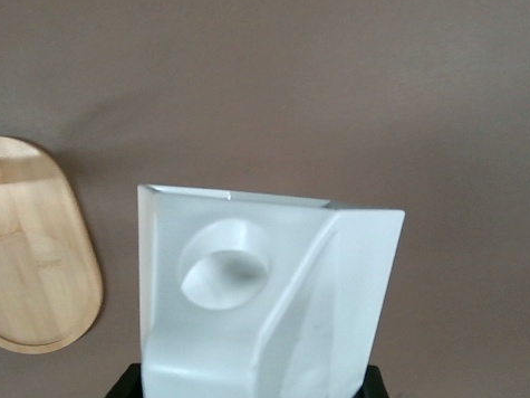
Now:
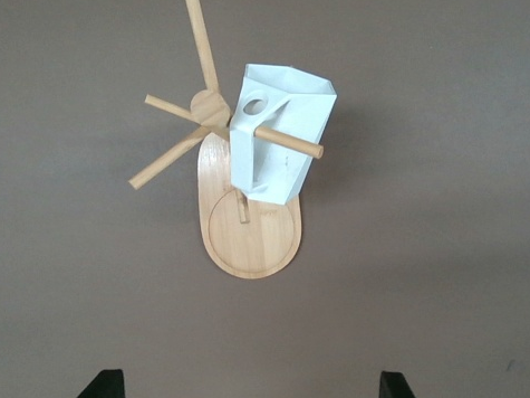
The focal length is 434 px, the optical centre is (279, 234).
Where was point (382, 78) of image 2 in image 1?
[175, 61]
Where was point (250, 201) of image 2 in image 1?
[19, 253]
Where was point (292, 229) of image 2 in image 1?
[87, 281]
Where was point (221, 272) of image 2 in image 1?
[4, 348]
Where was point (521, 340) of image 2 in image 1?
[407, 372]
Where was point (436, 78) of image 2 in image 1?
[251, 53]
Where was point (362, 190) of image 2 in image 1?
hidden
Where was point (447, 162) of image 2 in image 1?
[284, 166]
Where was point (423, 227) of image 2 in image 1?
hidden
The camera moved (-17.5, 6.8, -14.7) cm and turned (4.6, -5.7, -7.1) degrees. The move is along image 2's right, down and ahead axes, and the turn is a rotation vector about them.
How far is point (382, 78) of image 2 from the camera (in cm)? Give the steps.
In image 1: (175, 61)
Lens distortion: small
With the camera's turn undone = (175, 61) rotated by (-4.6, 5.7, 7.1) degrees = (241, 94)
Parallax in x = 241 - 382 = -141 px
Pixels from centre = 241 - 279 = -38 px
Depth = (focal length × move right - pixels from centre × move ahead) / parallax = (434 × (-17.5) - (-38) × (-14.7)) / (-141) = (-7595 - 558.6) / (-141) = -8153.6 / (-141) = 57.8 cm
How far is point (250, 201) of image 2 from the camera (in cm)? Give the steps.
In image 1: (19, 253)
Lens distortion: small
With the camera's turn undone = (19, 253) rotated by (-4.6, 5.7, 7.1) degrees = (71, 258)
Parallax in x = 71 - 250 = -179 px
Pixels from centre = 71 - 279 = -208 px
Depth = (focal length × move right - pixels from centre × move ahead) / parallax = (434 × (-17.5) - (-208) × (-14.7)) / (-179) = (-7595 - 3057.6) / (-179) = -10652.6 / (-179) = 59.5 cm
